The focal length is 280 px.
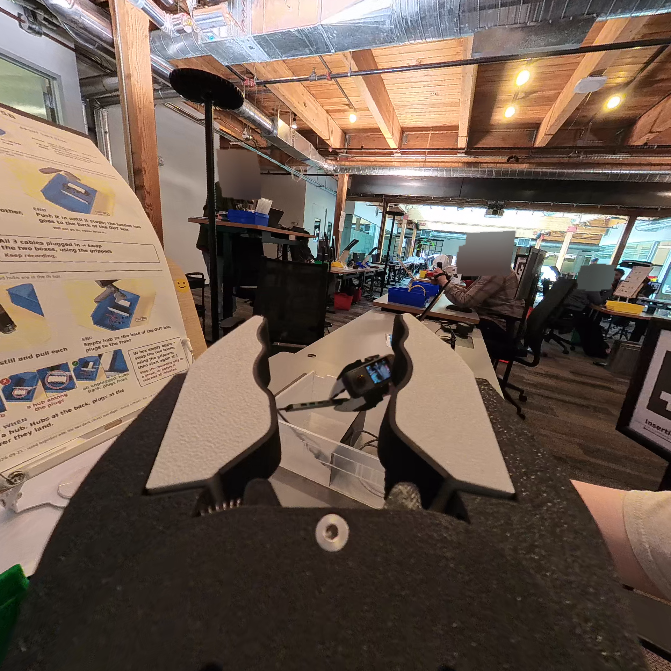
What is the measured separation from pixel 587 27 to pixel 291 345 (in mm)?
2753

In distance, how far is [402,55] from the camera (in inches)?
137.44

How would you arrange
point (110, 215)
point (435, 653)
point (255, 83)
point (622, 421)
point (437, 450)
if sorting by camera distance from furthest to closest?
point (255, 83), point (622, 421), point (110, 215), point (437, 450), point (435, 653)

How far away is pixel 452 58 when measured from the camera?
3422 millimetres

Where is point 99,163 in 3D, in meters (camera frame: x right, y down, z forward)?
(-0.356, -0.260, 0.425)

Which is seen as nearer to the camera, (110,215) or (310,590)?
(310,590)

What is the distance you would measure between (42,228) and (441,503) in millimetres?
468

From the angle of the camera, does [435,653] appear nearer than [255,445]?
Yes

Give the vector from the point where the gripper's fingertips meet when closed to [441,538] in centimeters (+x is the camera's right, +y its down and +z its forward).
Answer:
(1.9, 4.4, -9.5)

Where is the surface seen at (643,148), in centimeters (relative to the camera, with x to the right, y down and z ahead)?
(468.1, -284.0, 427.3)

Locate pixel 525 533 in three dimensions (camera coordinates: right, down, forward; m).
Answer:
(0.036, 0.037, 0.053)

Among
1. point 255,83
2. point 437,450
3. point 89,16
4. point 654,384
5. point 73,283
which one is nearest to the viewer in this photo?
point 437,450

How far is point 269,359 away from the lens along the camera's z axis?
0.948 meters

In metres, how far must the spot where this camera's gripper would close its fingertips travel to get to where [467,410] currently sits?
0.081

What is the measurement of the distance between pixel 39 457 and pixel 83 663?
37.3 cm

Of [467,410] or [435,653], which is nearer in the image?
[435,653]

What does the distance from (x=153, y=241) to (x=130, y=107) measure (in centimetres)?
291.6

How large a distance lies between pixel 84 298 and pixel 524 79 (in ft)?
16.533

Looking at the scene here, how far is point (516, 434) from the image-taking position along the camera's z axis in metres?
0.072

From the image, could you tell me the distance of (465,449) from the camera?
6.8cm

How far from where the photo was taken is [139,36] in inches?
88.15

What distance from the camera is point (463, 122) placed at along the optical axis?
420.6 centimetres

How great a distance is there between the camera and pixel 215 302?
6.801ft

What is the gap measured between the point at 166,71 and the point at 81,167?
3473 mm

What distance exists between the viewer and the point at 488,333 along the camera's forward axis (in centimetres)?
215.2

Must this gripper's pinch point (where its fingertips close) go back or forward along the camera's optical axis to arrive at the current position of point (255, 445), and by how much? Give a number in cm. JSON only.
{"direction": "back", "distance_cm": 7.6}

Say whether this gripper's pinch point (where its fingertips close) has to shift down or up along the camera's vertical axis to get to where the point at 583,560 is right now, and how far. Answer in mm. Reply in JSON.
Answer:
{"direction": "down", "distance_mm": 48}
